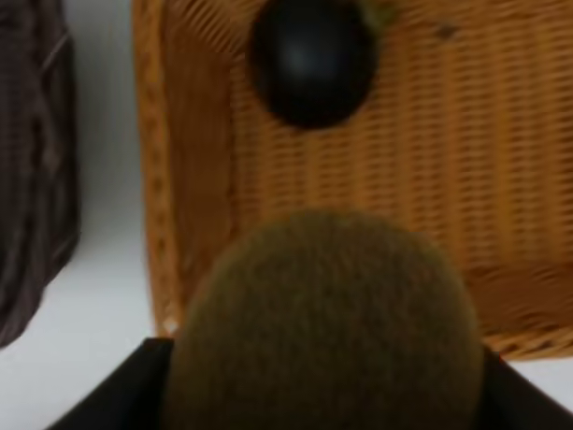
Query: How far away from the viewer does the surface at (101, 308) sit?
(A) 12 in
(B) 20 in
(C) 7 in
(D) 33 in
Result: A
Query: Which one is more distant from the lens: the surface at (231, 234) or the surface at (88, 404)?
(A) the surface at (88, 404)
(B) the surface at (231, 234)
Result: B
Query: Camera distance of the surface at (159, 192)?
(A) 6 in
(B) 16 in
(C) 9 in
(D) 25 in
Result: C
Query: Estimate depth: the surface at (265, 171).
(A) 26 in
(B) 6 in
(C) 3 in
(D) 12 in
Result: D
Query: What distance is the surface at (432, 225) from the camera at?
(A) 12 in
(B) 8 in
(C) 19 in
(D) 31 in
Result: A
